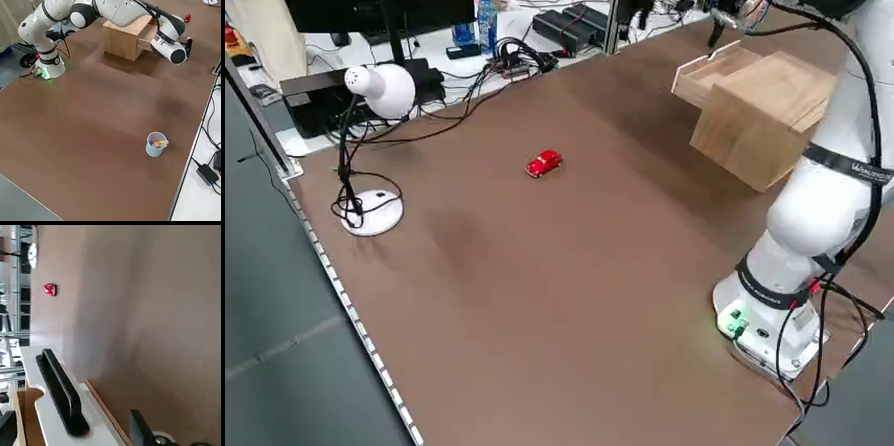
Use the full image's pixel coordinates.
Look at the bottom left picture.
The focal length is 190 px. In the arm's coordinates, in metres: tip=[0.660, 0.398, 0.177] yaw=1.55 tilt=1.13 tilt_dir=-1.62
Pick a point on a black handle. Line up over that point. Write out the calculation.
Black handle: pixel (62, 393)
Going straight down, the gripper lands at: (211, 381)
Error right in the picture: about -0.116 m
Error up in the picture: about -0.027 m
Picture right, in the arm's axes = (cos(yaw), sin(yaw)) = (cos(1.55), sin(1.55)) = (0.021, 1.000)
Picture up, in the arm's axes = (-sin(yaw), cos(yaw)) = (-1.000, 0.021)
Move = error right * picture right + error up * picture up = -0.116 * (0.021, 1.000) + (-0.027) * (-1.000, 0.021) = (0.025, -0.117) m
New position = tip + move = (0.660, 0.398) + (0.025, -0.117) = (0.685, 0.281) m
Distance to move = sqrt(0.025^2 + (-0.117)^2) = 0.120 m
Lined up before the move (within 0.02 m)? 0.120 >= 0.02, so no
